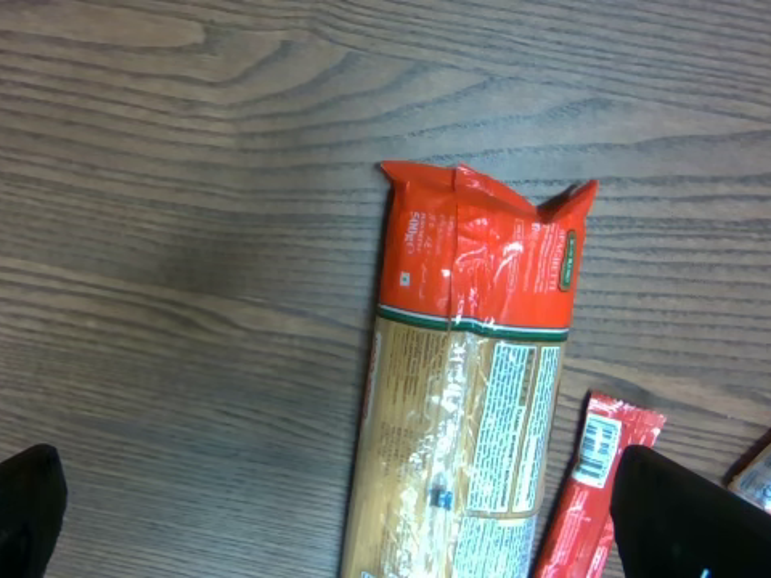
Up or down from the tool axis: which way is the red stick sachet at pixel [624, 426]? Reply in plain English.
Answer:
In the gripper's frame, pointing straight at the red stick sachet at pixel [624, 426] requires the gripper to move down.
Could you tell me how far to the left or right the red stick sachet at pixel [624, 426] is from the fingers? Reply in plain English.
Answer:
The sideways correction needed to align the end effector with the red stick sachet at pixel [624, 426] is 0.137 metres to the right.
